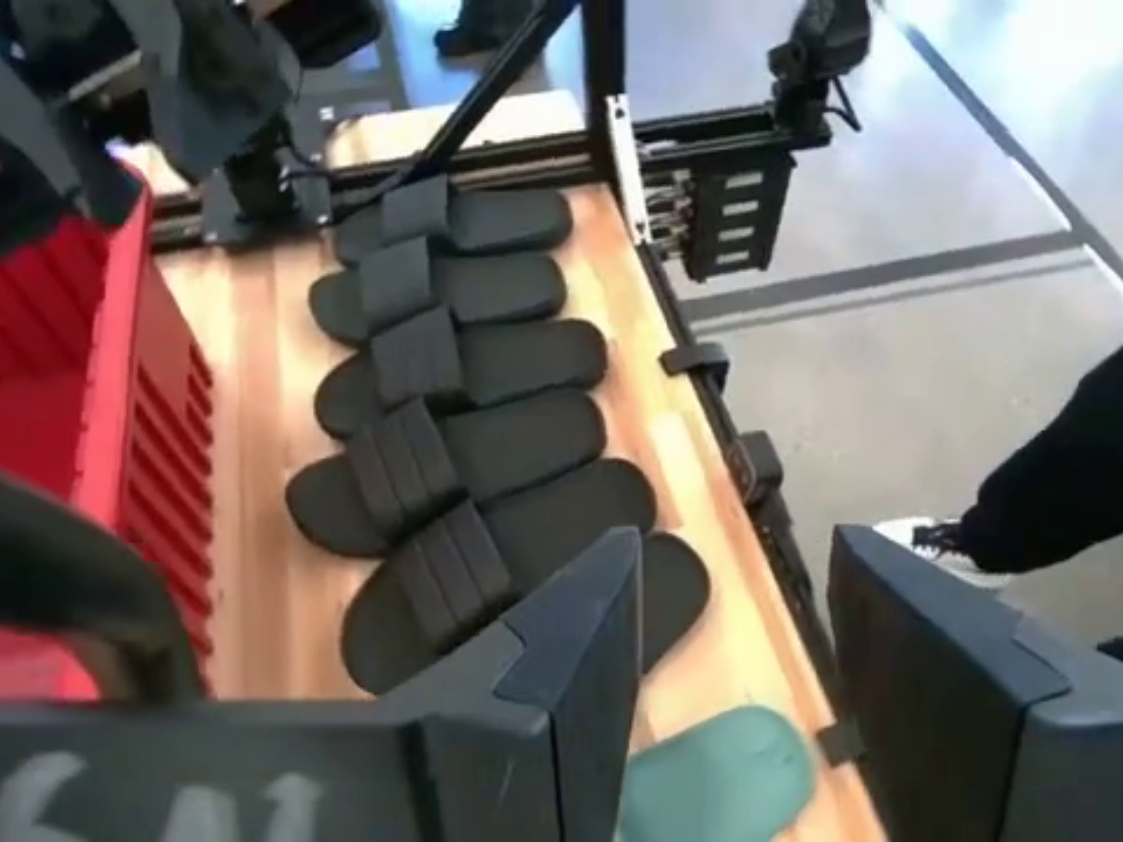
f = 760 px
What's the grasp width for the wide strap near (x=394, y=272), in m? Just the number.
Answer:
0.07
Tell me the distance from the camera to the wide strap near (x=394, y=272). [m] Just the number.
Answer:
0.70
